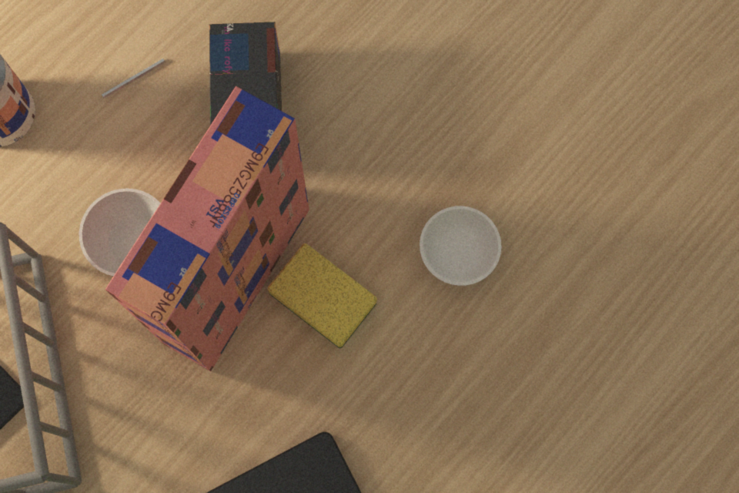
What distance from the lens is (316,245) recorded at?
3.727 ft

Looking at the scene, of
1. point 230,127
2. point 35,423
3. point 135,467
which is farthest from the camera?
point 135,467

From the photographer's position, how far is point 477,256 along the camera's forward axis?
1.130 meters

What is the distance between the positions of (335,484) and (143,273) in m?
0.326

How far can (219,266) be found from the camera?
35.77 inches

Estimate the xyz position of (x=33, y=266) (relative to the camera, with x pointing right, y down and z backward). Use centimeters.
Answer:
(-33.1, 1.9, -111.6)

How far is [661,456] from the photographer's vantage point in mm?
1089

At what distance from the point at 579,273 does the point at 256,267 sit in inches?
12.80

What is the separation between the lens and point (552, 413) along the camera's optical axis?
1098mm

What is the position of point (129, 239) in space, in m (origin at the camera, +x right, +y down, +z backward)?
(-0.240, -0.007, -1.132)

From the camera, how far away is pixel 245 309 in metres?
1.101

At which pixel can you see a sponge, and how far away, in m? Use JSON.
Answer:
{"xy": [322, 295], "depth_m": 1.098}

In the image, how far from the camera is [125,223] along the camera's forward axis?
1.136 m

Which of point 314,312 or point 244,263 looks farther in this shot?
point 314,312

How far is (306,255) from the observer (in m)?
1.108

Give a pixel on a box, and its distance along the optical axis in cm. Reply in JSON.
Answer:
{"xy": [217, 231], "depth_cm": 86.4}

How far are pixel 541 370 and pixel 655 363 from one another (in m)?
0.112

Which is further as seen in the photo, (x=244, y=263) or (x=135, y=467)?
(x=135, y=467)

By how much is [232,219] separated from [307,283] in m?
0.243
